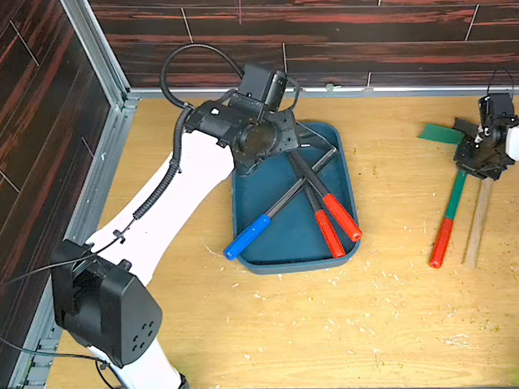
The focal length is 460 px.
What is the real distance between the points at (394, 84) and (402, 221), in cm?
43.4
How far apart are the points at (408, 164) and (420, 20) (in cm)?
34.2
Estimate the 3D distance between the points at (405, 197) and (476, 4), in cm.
47.2
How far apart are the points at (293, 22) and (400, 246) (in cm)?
56.2
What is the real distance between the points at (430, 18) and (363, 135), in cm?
32.1
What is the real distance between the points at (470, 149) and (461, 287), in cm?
28.3
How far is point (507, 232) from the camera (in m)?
0.973
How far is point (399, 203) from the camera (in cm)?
101.6
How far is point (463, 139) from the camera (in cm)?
97.6
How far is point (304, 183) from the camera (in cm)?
96.7
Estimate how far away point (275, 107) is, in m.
0.648
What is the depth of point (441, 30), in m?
1.087
